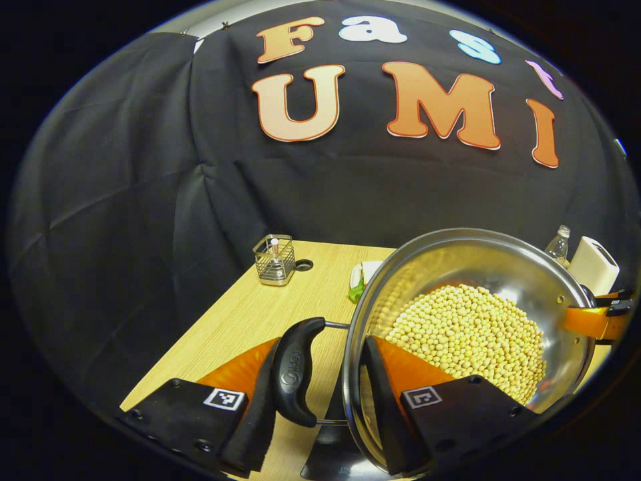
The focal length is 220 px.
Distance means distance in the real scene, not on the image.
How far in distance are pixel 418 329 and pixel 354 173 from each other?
0.574 meters

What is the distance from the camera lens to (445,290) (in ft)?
0.658

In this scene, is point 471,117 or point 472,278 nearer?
point 472,278

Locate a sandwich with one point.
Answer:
(360, 279)

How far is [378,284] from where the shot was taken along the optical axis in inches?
5.71

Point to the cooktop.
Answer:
(330, 454)

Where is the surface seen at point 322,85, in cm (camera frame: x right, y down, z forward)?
(0.7, -55.4, 50.2)

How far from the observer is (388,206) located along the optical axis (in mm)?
655

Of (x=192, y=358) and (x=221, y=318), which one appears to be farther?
(x=221, y=318)

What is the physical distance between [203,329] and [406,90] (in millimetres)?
871

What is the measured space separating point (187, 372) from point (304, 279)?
1.272 feet

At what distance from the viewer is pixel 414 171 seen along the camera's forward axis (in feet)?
1.859

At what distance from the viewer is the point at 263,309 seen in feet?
1.456

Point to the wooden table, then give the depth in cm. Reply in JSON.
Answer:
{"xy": [240, 321], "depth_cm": 40.5}

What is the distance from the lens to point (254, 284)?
53.7 cm

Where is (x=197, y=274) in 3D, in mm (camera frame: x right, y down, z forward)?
(-487, 150, 733)

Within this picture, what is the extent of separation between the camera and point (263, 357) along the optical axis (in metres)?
0.105

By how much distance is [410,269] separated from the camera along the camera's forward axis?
18.6 centimetres

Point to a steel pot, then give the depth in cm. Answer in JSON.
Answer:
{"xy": [467, 268], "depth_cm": 20.2}

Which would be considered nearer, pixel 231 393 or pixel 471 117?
pixel 231 393

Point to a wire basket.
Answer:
(274, 260)
